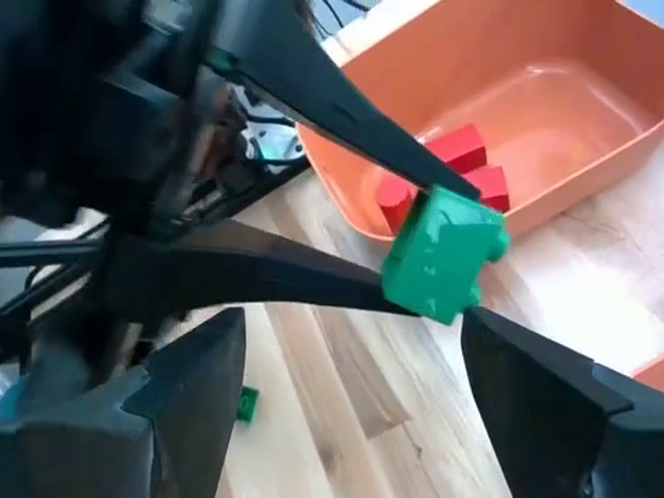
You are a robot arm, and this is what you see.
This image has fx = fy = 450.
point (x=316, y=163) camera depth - 37.2 cm
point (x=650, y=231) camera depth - 36.0 cm
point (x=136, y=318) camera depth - 11.8 cm
